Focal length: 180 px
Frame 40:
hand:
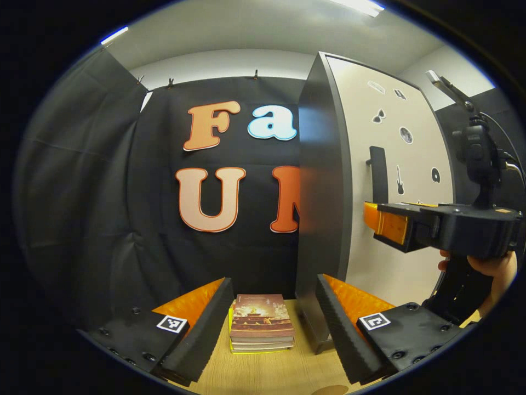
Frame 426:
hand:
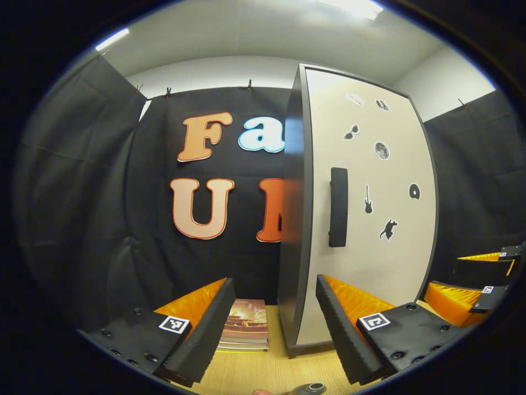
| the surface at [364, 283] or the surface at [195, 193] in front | the surface at [364, 283] |
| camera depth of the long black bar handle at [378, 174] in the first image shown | 23.8 cm |
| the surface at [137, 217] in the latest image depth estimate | 73.0 cm |
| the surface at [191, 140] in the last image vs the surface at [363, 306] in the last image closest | the surface at [363, 306] in the last image |
